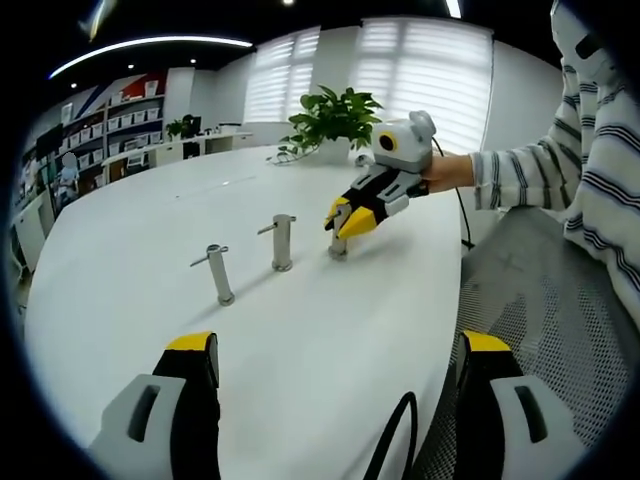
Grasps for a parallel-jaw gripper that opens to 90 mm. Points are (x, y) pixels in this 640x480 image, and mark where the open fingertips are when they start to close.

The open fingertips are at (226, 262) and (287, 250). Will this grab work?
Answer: No

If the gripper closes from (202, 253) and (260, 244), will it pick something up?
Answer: No

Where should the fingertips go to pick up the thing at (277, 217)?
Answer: [[266, 236], [293, 250]]

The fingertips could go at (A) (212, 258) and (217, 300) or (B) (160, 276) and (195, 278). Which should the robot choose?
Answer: A

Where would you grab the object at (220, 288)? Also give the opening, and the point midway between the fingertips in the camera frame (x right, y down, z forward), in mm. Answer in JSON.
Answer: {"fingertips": [[196, 276], [237, 277]], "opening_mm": 43, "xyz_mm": [-110, 30, 173]}

